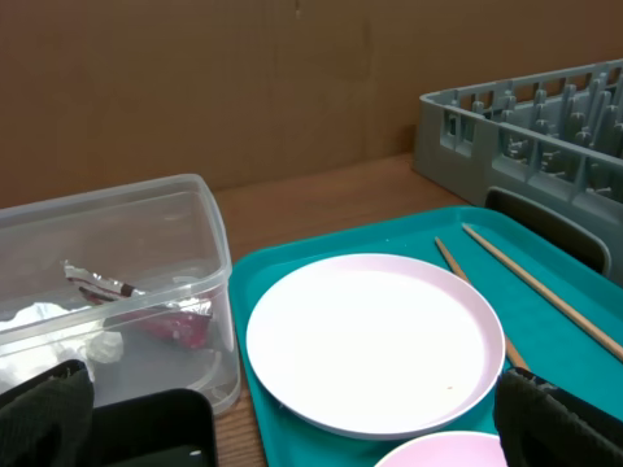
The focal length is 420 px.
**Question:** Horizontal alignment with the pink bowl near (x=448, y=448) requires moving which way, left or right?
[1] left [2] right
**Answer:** 2

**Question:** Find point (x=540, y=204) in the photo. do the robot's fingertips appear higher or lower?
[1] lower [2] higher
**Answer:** 1

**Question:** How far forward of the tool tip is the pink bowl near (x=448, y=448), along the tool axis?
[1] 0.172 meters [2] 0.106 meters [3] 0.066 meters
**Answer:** 3

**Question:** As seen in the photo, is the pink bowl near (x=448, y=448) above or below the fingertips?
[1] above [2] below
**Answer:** 2

